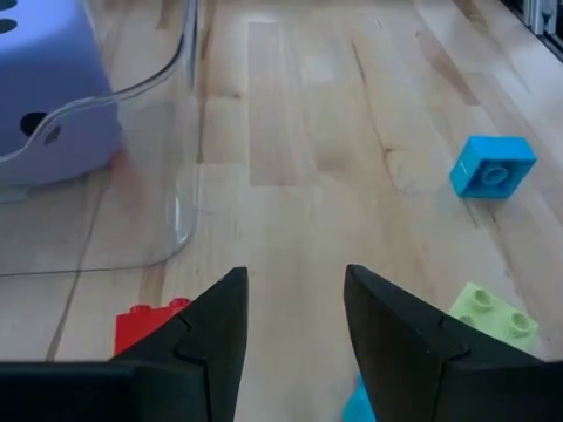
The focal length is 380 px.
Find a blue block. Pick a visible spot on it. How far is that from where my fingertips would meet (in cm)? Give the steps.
Where the fingertips would meet: at (300, 281), depth ≈ 11.0 cm
Blue block: at (497, 157), depth ≈ 20.5 cm
Ahead = object depth - fingertip depth = 20.5 - 11.0 = 9.5 cm
Right of the fingertips ≈ 11.7 cm
Down from the fingertips ≈ -5.0 cm
Straight-line distance = sqrt(ahead^2 + right^2 + down^2) = sqrt(9.5^2 + 11.7^2 + (-5.0)^2) = 15.9 cm
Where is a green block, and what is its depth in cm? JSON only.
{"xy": [479, 310], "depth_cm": 16.1}
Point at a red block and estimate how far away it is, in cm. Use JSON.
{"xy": [146, 318], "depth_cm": 14.6}
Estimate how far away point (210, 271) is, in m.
0.20
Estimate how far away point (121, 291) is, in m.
0.19
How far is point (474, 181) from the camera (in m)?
0.22
